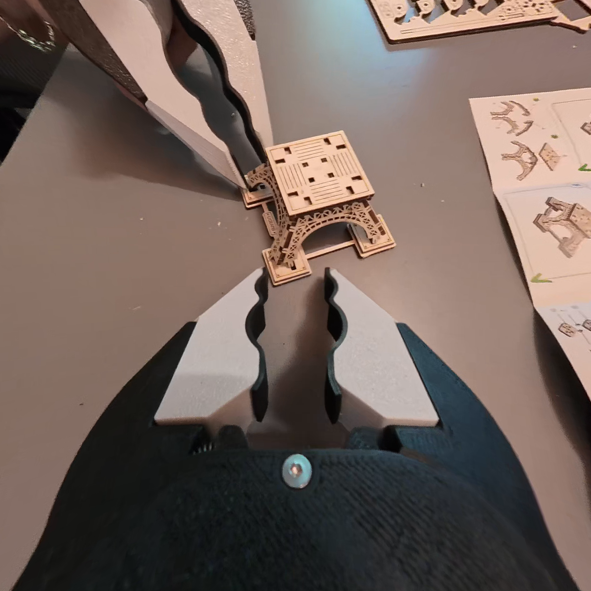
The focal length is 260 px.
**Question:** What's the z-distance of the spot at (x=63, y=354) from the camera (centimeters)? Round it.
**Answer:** It's roughly 15 centimeters from the lens.

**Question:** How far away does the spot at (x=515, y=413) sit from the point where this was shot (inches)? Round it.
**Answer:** 6 inches, roughly.

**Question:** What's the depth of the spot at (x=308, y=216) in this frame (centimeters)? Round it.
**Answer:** About 14 centimeters.

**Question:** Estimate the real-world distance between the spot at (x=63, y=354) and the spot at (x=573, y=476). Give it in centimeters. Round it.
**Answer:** Straight line: 28 centimeters.

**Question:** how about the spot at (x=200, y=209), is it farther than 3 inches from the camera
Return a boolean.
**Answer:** True

